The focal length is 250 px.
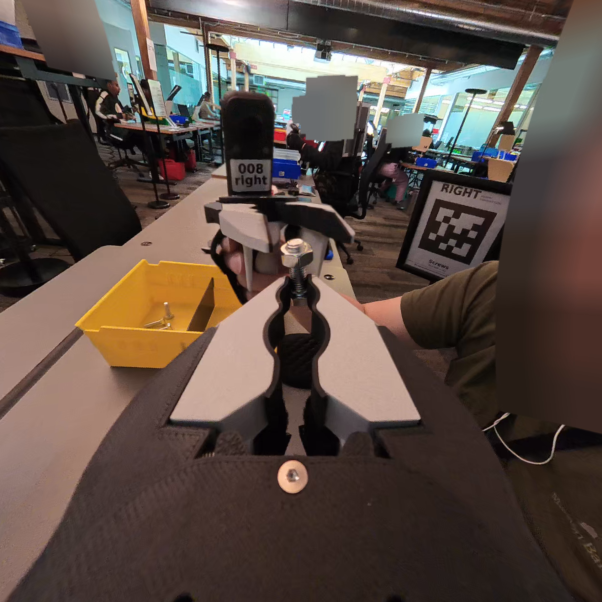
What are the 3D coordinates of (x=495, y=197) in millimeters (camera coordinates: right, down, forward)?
(477, -254, 620)

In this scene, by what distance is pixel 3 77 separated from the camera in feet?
6.998

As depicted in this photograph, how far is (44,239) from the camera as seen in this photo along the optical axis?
2.075 m

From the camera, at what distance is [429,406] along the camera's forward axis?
0.220 ft

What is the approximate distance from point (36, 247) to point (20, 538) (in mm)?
2698

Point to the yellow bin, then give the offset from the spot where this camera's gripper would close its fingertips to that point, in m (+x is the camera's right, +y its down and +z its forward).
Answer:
(130, 345), offset (-0.265, 0.083, 0.240)

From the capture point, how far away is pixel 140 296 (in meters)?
0.520

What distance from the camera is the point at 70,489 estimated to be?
0.294m

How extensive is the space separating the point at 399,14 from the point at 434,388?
21.809ft

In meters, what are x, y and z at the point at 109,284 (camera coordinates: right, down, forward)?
(-0.469, -0.040, 0.619)

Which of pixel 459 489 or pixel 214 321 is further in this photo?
pixel 214 321

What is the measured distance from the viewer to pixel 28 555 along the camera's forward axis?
0.249 meters

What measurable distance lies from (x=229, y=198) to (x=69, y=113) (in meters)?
4.940

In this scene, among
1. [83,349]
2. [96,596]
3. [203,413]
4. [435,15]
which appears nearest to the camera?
[96,596]

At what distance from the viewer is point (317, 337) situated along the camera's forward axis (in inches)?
4.26

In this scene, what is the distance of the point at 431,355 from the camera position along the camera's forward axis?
1.587 meters

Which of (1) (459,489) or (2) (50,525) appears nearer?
(1) (459,489)

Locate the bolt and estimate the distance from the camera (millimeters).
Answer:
(296, 280), 136 millimeters

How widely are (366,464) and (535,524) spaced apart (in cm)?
37.1
